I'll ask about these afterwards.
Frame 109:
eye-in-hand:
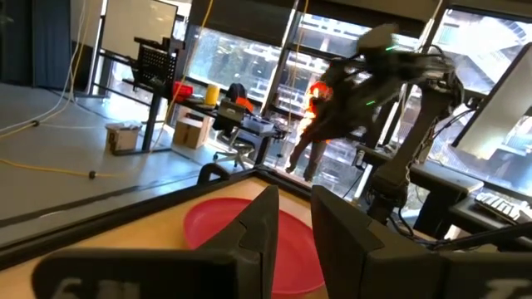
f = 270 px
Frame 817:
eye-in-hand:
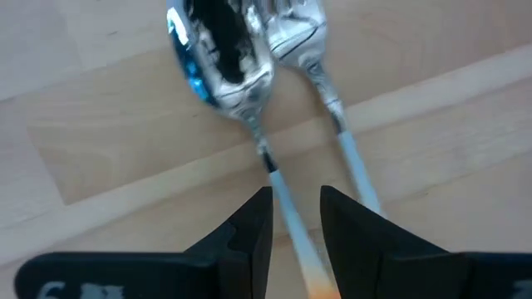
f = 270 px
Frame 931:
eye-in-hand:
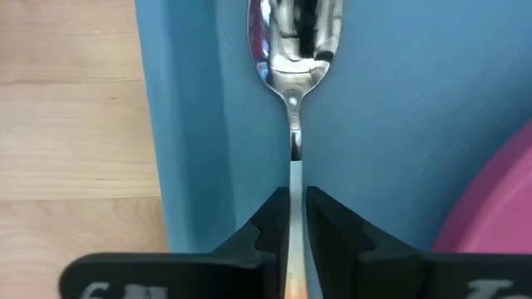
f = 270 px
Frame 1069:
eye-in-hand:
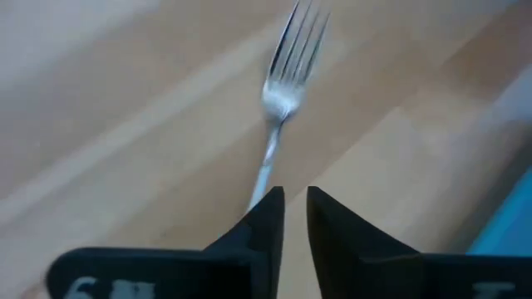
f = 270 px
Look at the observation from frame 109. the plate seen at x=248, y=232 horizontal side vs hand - left
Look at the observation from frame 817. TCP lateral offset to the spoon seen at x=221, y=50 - left by 1.1 in
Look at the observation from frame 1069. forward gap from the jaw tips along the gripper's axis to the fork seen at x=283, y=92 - 3.1 in
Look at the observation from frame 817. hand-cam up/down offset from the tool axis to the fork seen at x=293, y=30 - up by 2.5 in
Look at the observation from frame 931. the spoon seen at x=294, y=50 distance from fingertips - 2.2 in
